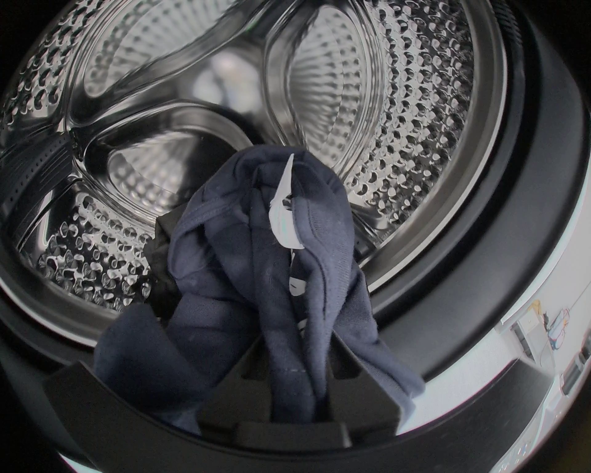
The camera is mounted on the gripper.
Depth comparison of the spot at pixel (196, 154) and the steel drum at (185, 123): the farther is the spot at pixel (196, 154).
